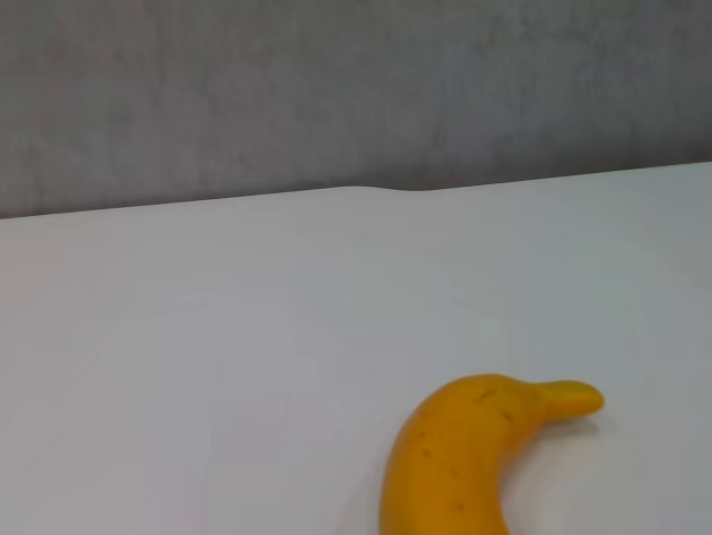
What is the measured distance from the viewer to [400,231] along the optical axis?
0.493 m

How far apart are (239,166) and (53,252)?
0.148 metres

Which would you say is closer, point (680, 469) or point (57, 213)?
point (680, 469)

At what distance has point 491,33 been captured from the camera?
0.522 metres

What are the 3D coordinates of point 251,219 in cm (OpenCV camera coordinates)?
(-7.8, -3.6, 51.3)

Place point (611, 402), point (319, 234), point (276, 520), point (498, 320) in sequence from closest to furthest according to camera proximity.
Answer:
point (276, 520) → point (611, 402) → point (498, 320) → point (319, 234)

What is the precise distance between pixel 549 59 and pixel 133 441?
41.5 cm

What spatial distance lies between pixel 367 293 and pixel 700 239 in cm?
23.1

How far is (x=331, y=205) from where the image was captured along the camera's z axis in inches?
20.97

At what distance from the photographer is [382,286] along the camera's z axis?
0.427 meters

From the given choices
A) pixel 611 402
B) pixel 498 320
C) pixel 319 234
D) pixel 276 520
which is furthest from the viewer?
pixel 319 234

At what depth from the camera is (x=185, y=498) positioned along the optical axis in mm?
285

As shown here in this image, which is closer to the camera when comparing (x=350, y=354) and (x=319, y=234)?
(x=350, y=354)

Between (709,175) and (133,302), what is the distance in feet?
1.475

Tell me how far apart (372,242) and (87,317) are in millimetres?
190

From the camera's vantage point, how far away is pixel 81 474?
0.297 metres

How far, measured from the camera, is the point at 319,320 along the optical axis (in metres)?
0.396

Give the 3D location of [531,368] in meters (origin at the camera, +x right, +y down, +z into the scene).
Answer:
(0.090, 0.051, 0.354)

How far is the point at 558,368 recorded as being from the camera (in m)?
0.353

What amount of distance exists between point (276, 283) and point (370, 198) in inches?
5.65

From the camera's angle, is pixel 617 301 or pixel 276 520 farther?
pixel 617 301

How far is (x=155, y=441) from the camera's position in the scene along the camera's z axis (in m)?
0.314

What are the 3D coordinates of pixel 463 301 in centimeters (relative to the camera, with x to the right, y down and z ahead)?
(6.4, 2.0, 40.9)
